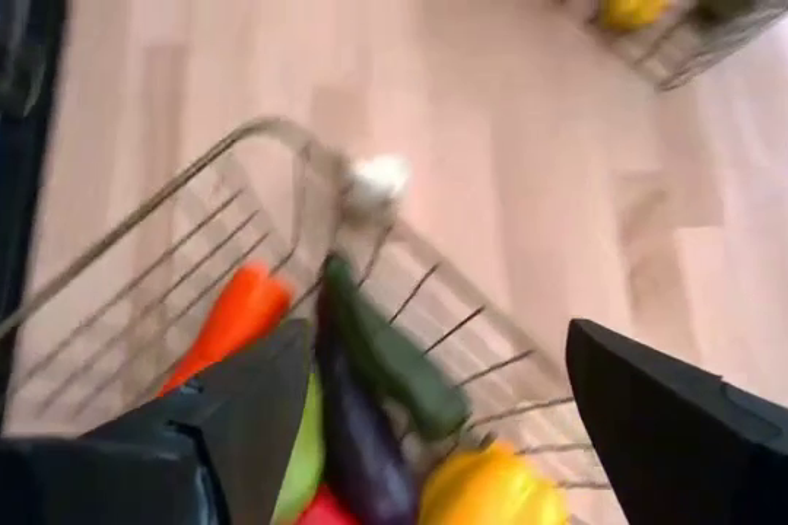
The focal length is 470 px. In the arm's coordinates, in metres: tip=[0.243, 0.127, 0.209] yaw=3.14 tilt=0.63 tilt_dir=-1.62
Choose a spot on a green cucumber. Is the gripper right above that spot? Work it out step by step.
Green cucumber: pixel (391, 365)
Going straight down, the gripper lands at: (408, 373)
Gap right in the picture ≈ -0.009 m
Gap up in the picture ≈ 0.004 m
Picture right, in the arm's axes = (cos(yaw), sin(yaw)) = (cos(3.14), sin(3.14)) = (-1.000, 0.002)
Picture up, in the arm's axes = (-sin(yaw), cos(yaw)) = (-0.002, -1.000)
Move = gap right · picture right + gap up · picture up = -0.009 · (-1.000, 0.002) + 0.004 · (-0.002, -1.000) = (0.009, -0.004) m
Target = tip + move = (0.243, 0.127) + (0.009, -0.004) = (0.252, 0.123) m
Distance to move = √(0.009² + (-0.004)²) = 0.010 m
Lined up (within 0.02 m)? 0.010 < 0.02, so yes
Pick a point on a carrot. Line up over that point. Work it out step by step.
Carrot: pixel (253, 304)
Going straight down, the gripper lands at: (408, 373)
Gap right in the picture ≈ -0.093 m
Gap up in the picture ≈ 0.042 m
Picture right, in the arm's axes = (cos(yaw), sin(yaw)) = (cos(3.14), sin(3.14)) = (-1.000, 0.002)
Picture up, in the arm's axes = (-sin(yaw), cos(yaw)) = (-0.002, -1.000)
Move = gap right · picture right + gap up · picture up = -0.093 · (-1.000, 0.002) + 0.042 · (-0.002, -1.000) = (0.093, -0.042) m
Target = tip + move = (0.243, 0.127) + (0.093, -0.042) = (0.336, 0.085) m
Distance to move = √(0.093² + (-0.042)²) = 0.102 m
Lined up already (within 0.02 m)? 0.102 ≥ 0.02, so no
